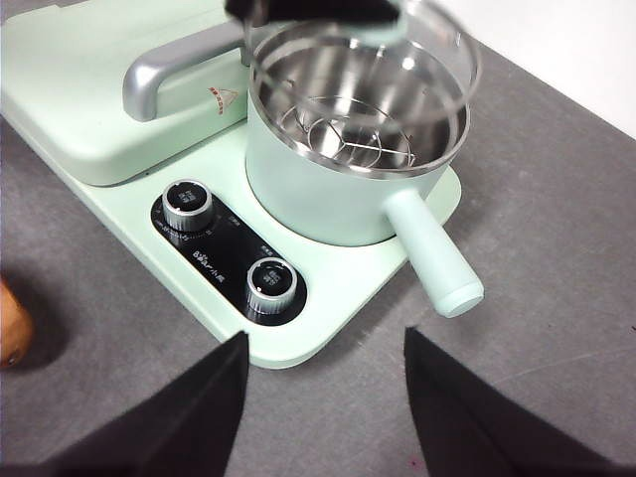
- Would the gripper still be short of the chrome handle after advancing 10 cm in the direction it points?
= yes
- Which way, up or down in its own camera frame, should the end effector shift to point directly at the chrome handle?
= up
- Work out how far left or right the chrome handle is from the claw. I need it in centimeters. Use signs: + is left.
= +9.5
